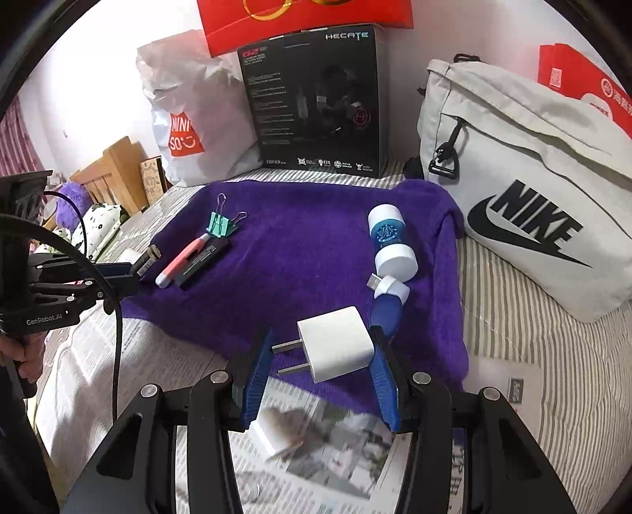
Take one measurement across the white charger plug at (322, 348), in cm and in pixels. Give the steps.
Actual size ≈ 2.9 cm
Opposite edges: (313, 317), (331, 379)
Apparent size = √((331 - 313)² + (379 - 317)²) = 65 px
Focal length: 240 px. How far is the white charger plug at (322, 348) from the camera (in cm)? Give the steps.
Distance from the camera = focal length · actual size / apparent size = 240 · 2.9 / 65 = 10.7 cm
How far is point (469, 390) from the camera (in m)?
0.14
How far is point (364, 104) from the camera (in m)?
0.26
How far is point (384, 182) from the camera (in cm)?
34.0
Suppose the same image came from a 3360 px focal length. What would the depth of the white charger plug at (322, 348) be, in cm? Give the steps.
Distance from the camera = focal length · actual size / apparent size = 3360 · 2.9 / 65 = 149.9 cm
